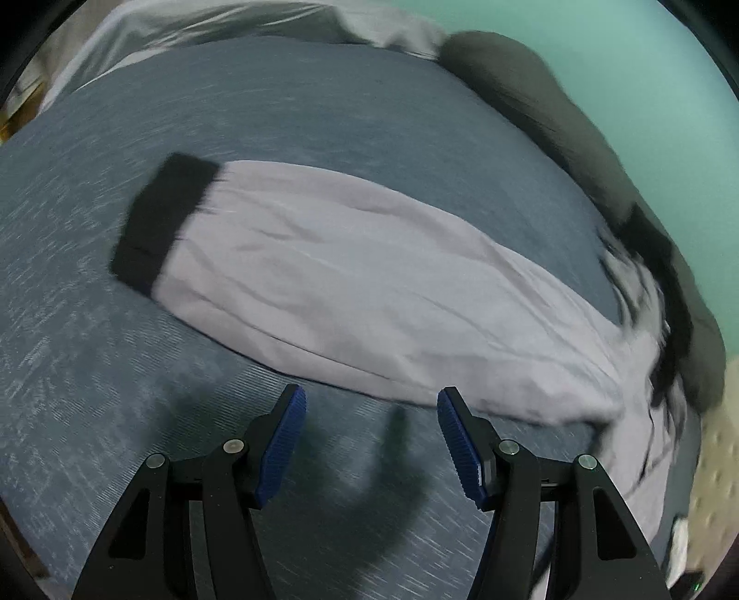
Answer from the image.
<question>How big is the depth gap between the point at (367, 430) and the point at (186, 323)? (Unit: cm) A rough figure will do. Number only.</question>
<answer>3</answer>
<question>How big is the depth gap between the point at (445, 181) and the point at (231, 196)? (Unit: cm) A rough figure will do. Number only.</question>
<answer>12</answer>
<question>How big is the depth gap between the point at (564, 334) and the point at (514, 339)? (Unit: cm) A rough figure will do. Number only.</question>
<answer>4</answer>
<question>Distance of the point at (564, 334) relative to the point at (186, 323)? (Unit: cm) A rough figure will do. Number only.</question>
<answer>30</answer>
